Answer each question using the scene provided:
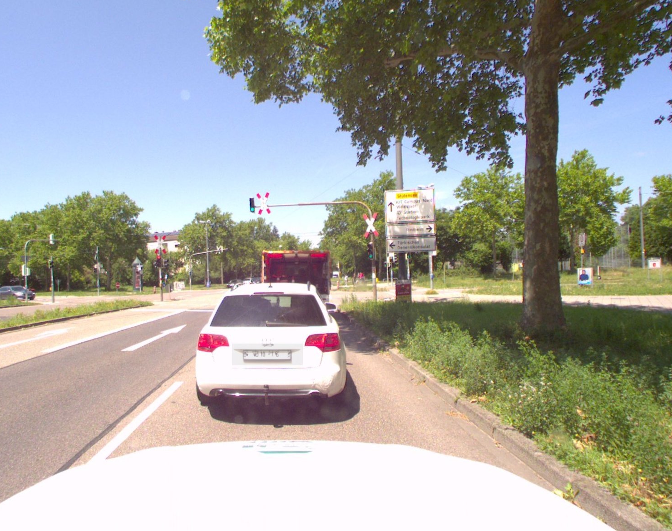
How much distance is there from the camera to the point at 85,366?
700cm

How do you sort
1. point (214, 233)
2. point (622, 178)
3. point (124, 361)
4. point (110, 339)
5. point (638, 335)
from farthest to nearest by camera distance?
1. point (214, 233)
2. point (622, 178)
3. point (110, 339)
4. point (638, 335)
5. point (124, 361)

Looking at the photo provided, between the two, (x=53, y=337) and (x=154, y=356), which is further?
(x=53, y=337)

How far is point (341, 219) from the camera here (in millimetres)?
70146

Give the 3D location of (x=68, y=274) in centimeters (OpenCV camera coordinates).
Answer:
(-4764, 164, 7167)

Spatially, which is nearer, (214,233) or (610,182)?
(610,182)

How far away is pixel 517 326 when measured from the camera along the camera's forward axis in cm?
889

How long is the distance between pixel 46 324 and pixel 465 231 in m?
52.0

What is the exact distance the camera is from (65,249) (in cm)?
6813

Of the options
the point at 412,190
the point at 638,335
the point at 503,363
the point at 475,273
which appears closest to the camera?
the point at 503,363

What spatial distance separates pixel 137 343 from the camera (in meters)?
9.52

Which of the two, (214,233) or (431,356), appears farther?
(214,233)

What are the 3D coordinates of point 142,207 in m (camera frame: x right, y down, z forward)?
(-32.05, -9.38, 68.50)

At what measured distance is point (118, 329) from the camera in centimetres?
1239

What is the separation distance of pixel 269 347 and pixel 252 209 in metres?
21.9

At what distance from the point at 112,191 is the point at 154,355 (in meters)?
69.4

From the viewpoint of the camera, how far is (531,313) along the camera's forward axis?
8503 millimetres

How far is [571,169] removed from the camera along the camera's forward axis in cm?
5224

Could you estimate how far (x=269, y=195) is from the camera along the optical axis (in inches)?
987

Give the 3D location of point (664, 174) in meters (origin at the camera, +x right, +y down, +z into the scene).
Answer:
(35.30, -9.81, 54.78)

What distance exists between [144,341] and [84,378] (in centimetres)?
385

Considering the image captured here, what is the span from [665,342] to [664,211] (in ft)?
191

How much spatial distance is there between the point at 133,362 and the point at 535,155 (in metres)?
8.03
